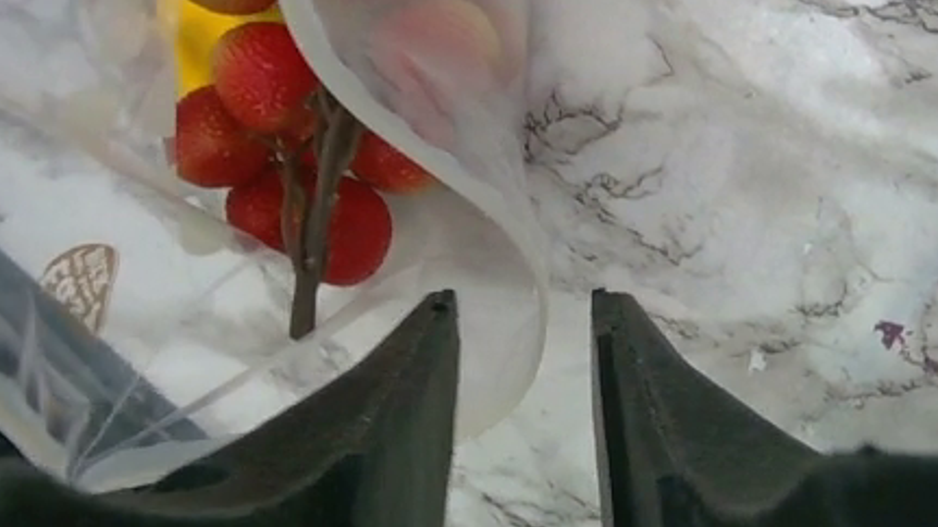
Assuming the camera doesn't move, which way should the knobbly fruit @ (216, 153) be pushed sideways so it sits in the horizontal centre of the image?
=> right
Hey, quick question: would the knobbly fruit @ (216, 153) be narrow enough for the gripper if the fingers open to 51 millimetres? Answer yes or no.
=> yes
